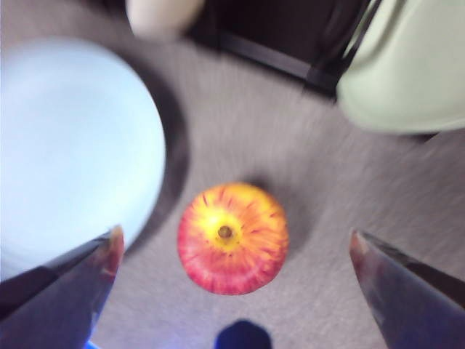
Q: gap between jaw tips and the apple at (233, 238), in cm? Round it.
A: about 6 centimeters
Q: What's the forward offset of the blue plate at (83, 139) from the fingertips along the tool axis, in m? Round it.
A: about 0.15 meters
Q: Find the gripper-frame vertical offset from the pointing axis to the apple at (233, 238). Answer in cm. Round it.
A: 3 centimeters down
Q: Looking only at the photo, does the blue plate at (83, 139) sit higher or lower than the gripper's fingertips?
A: higher
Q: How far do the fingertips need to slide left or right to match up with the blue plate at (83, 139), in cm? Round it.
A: 13 centimeters to the left
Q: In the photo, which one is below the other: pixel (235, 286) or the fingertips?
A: pixel (235, 286)
